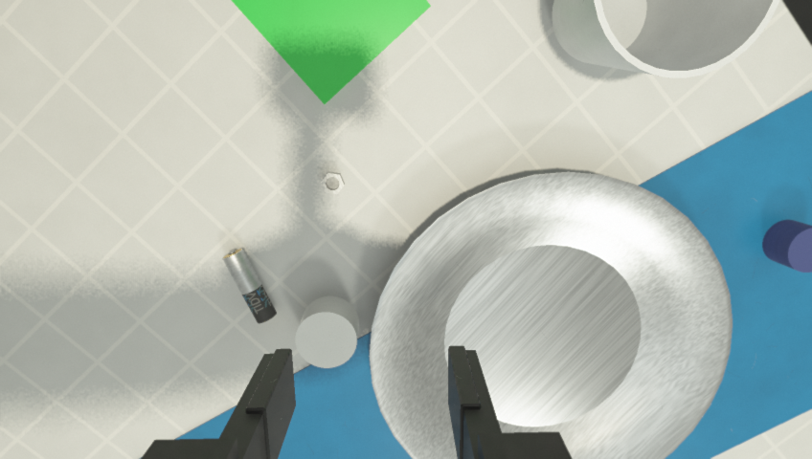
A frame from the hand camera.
Check the wrist cam and decide if the hand goes up or down to aim at the nut.
It's up.
offset fingertips→the spot at pixel column 44, row 211, gripper frame, all three axes
Move the gripper 0.219 meters left, 0.017 meters up and 0.175 meters forward.
How far forward is the nut, measured from the fingertips along where the gripper points?
Looks like 0.175 meters.
whats the distance gripper tips -> the battery
Approximately 0.190 meters.
Are my finger tips less than 0.07 meters off from the cylinder at column 327, row 332? Yes or no?
no
Along the tool's pointing axis, how far past the tip is the cylinder at column 790, row 245?
The cylinder at column 790, row 245 is 0.164 meters ahead.
